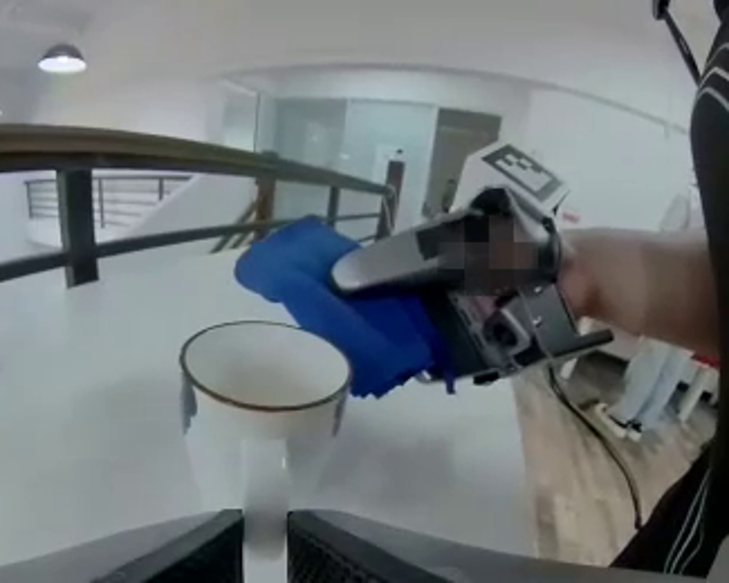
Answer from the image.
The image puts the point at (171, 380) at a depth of 25.9 centimetres.
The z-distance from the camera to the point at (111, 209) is 397.2 centimetres.
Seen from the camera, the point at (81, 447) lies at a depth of 15.4 centimetres.
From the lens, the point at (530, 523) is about 20.8 centimetres away.
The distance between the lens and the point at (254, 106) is 444.0 centimetres.
